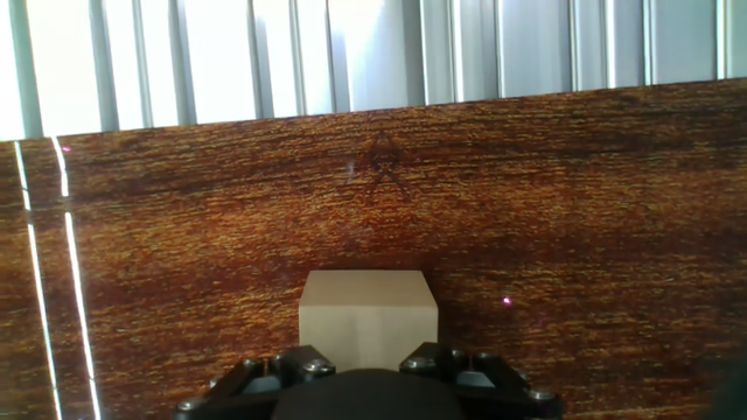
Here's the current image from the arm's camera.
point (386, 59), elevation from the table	0.0 centimeters
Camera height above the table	27.9 centimeters
